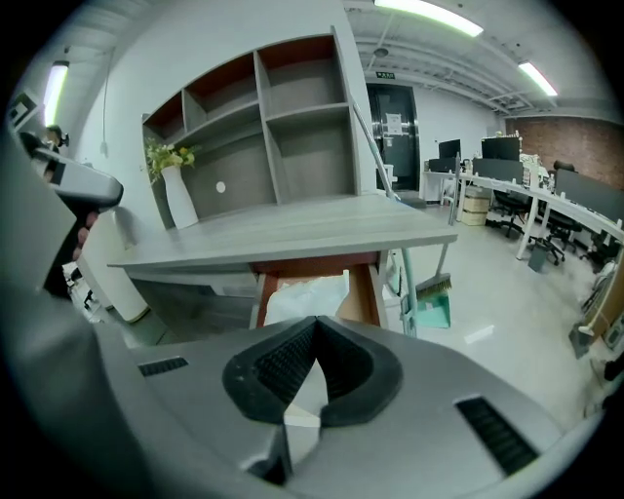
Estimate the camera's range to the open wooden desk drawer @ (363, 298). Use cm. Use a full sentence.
The distance between the lens and the open wooden desk drawer @ (363, 298) is 24.2 centimeters.
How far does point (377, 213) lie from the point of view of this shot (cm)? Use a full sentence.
As far as I can tell, point (377, 213) is 23.9 centimeters from the camera.
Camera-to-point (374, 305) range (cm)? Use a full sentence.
Point (374, 305) has a depth from the camera of 19.7 centimeters.
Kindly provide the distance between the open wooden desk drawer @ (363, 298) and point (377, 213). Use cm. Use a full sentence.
The vector from the open wooden desk drawer @ (363, 298) to point (377, 213) has a length of 14.9 centimeters.
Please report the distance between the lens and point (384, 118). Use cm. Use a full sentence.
The camera is separated from point (384, 118) by 242.8 centimeters.
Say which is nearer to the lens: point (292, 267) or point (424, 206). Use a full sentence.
Comparing how far point (292, 267) and point (424, 206) are from the camera, the nearer is point (292, 267).
